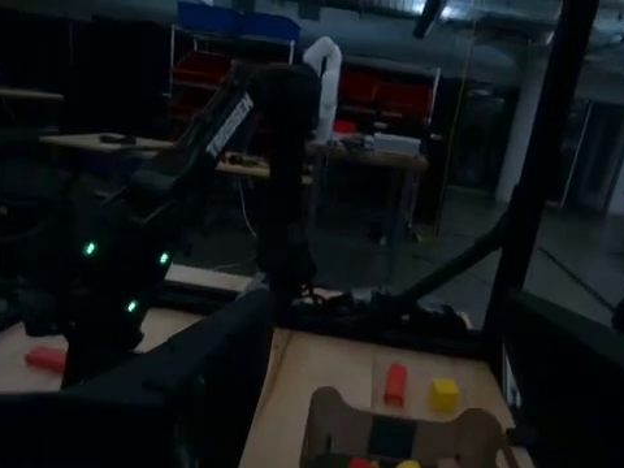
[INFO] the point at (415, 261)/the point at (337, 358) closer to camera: the point at (337, 358)
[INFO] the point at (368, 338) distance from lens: 2 feet
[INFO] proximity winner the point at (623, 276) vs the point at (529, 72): the point at (623, 276)
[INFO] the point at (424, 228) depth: 14 feet
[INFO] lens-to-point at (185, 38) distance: 13 feet
